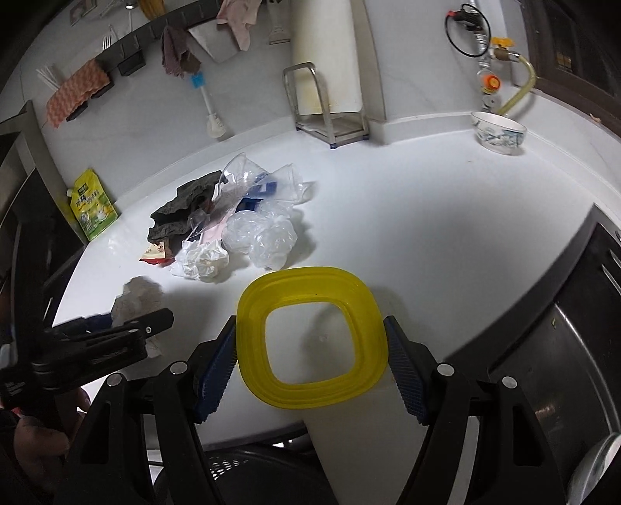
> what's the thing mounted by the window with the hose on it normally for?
Controlling water or gas flow
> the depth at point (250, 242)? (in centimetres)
21.0 centimeters
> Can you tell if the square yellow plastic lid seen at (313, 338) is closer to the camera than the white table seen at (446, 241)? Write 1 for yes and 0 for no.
1
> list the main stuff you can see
Yellow lid ring, gripper, plastic bags, dark cloth, bowl, yellow-green pouch, hanging cloths, metal rack, white counter
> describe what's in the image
A black gripper holds a yellow rounded-square ring over a white kitchen counter with crumpled plastic bags, a dark cloth and a bowl by the wall.
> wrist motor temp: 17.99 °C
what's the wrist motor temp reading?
The wrist motor temperature is 17.99 °C.
